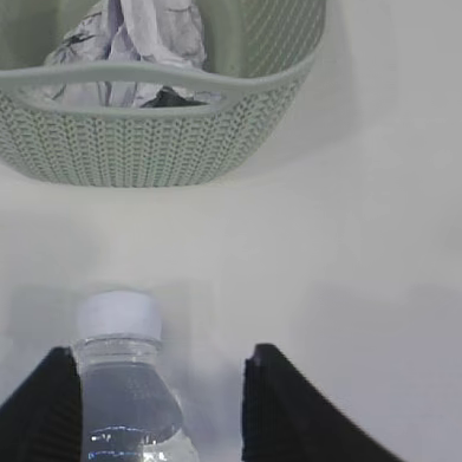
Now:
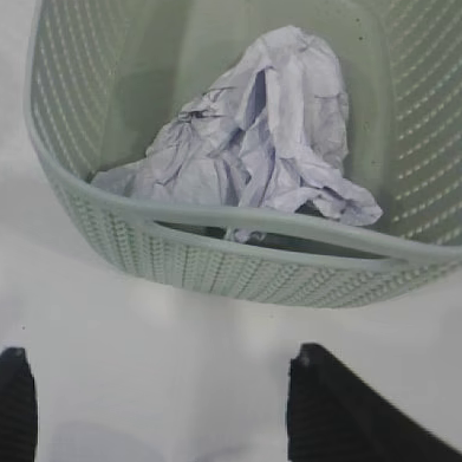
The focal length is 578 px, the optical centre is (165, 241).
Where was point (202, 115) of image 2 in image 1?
[79, 39]
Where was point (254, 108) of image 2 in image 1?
[116, 19]
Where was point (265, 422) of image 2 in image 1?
[162, 279]
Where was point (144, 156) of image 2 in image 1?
hidden
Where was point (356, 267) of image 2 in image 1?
[194, 113]
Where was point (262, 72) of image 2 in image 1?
out of view
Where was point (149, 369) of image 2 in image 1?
[61, 252]
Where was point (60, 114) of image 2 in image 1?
out of view
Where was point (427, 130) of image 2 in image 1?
[266, 31]
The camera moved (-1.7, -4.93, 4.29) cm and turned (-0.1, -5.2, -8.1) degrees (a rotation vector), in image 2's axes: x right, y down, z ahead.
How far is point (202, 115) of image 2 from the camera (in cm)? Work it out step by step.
Same point in image 1: (79, 39)
Lens distortion: small
Corrected for the turn = (79, 39) rotated by (0.1, 5.2, 8.1) degrees = (161, 33)
Shift in y = 33 - 115 = -82 px
Pixels from centre = 33 - 241 = -208 px
Depth = (focal length * move down - pixels from centre * move ahead) / shift = (578 * (-4.93) - (-208) * 4.29) / (-82) = (-2849.54 - (-892.32)) / (-82) = -1957.22 / (-82) = 23.9 cm
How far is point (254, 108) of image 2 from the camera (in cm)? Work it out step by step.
Same point in image 1: (116, 19)
Lens distortion: small
Corrected for the turn = (116, 19) rotated by (0.1, 5.2, 8.1) degrees = (200, 17)
Shift in y = 17 - 108 = -91 px
Pixels from centre = 17 - 241 = -224 px
Depth = (focal length * move down - pixels from centre * move ahead) / shift = (578 * (-4.93) - (-224) * 4.29) / (-91) = (-2849.54 - (-960.96)) / (-91) = -1888.58 / (-91) = 20.8 cm
